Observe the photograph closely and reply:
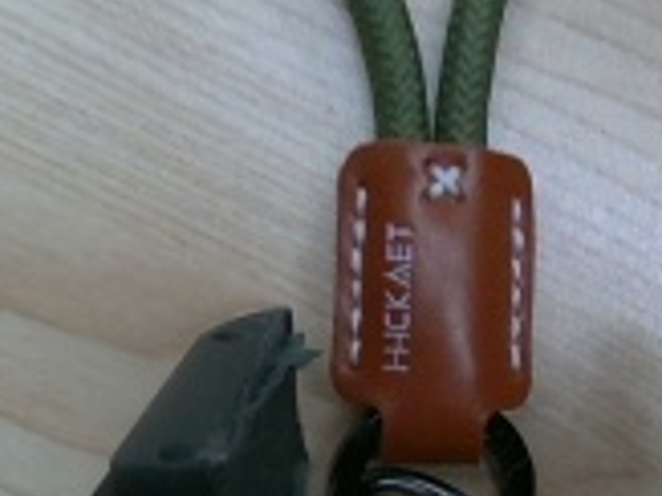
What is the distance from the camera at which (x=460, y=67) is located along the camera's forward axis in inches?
4.53

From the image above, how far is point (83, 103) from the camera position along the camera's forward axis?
0.123m

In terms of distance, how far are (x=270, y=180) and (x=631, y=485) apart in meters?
0.064

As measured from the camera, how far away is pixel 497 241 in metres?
0.108

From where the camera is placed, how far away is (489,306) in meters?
0.107

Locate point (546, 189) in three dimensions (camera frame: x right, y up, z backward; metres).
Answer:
(0.030, 0.008, -0.119)

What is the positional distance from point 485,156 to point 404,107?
0.043ft

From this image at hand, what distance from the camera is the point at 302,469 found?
0.112 m

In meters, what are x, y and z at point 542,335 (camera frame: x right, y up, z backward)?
(0.029, -0.012, -0.117)

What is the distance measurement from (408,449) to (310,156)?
0.041 metres

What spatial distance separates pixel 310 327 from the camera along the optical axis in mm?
119

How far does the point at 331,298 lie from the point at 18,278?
41mm

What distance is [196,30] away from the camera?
12.3 cm

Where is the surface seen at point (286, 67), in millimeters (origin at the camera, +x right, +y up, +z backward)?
(-5, 24, -122)

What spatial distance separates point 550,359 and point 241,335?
0.046 m

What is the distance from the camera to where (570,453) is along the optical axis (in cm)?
11.5

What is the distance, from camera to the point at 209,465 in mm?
69

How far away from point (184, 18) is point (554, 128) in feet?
0.169
